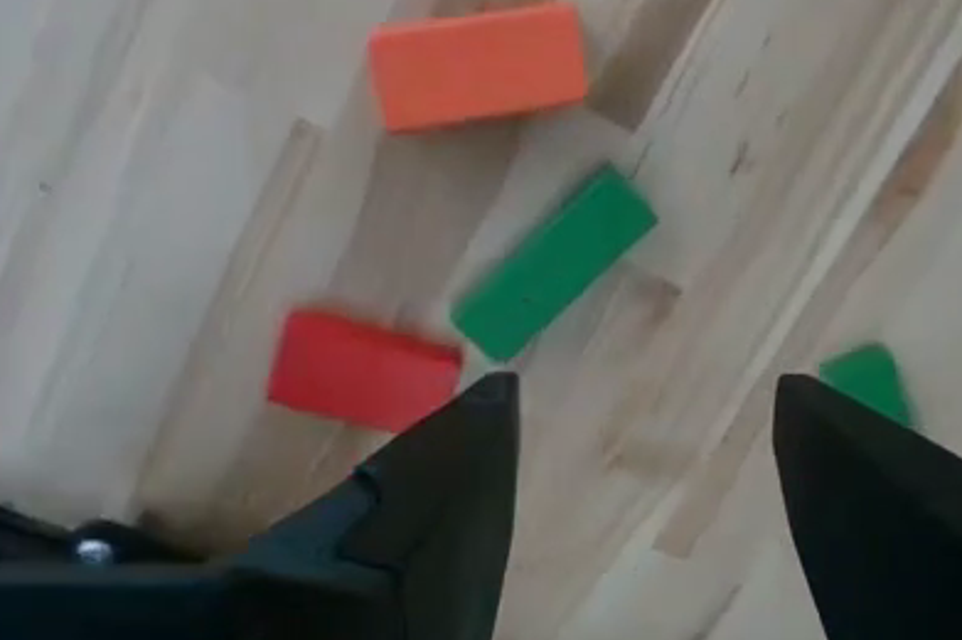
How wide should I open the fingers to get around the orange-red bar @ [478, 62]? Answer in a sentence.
The breadth of the orange-red bar @ [478, 62] is about 1.2 inches.
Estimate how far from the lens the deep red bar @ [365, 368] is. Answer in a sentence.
The camera sees the deep red bar @ [365, 368] at a depth of 10.7 inches.
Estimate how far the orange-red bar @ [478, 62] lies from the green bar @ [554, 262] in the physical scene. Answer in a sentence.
The estimated distance from the orange-red bar @ [478, 62] to the green bar @ [554, 262] is 2.8 inches.
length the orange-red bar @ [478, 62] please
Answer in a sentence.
The estimated length of the orange-red bar @ [478, 62] is 2.5 inches.
